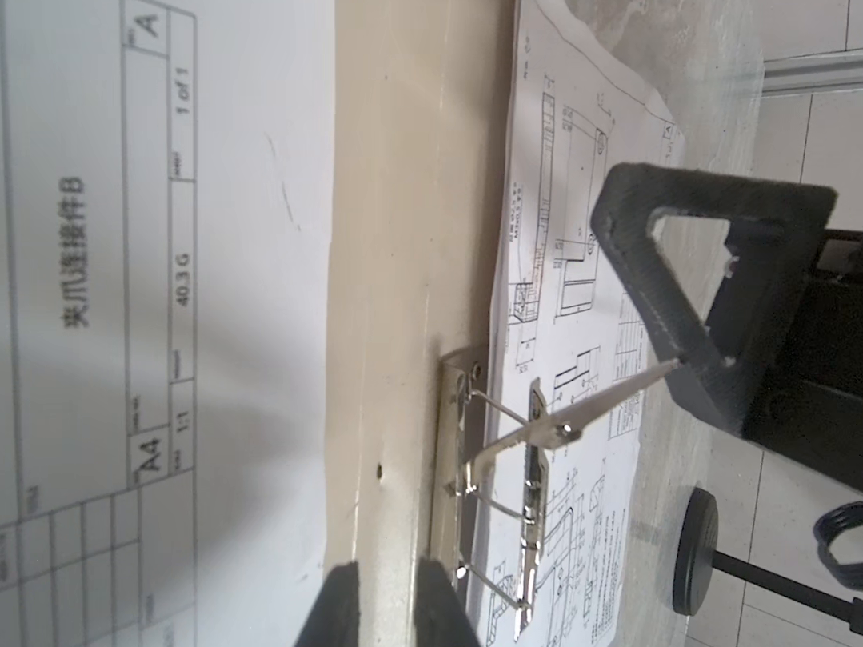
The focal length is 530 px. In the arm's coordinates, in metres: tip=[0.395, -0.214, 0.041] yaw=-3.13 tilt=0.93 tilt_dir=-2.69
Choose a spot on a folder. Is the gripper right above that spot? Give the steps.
Folder: at (395, 189)
Where the gripper would land: (278, 531)
Gap right in the image ≈ 0.035 m
Gap up in the image ≈ 0.068 m
Image right, in the arm's axes = (cos(yaw), sin(yaw)) = (cos(-3.13), sin(-3.13)) = (-1.000, -0.012)
Image up, in the arm's axes = (-sin(yaw), cos(yaw)) = (0.012, -1.000)
Move = gap right · image right + gap up · image up = 0.035 · (-1.000, -0.012) + 0.068 · (0.012, -1.000) = (-0.034, -0.068) m
New position = tip + move = (0.395, -0.214) + (-0.034, -0.068) = (0.361, -0.282) m
Length of the move = √((-0.034)² + (-0.068)²) = 0.076 m
Lined up (within 0.02 m)? 0.076 ≥ 0.02, so no
